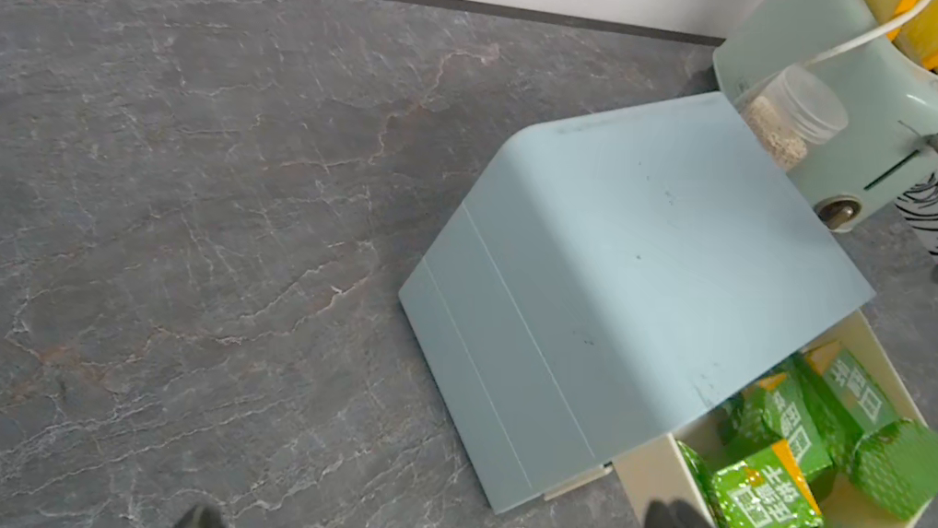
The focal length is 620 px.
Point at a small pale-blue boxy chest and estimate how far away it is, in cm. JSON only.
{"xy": [639, 269], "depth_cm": 25.8}
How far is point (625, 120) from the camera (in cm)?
31.0
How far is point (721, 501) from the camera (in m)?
0.253
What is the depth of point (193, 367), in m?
0.327
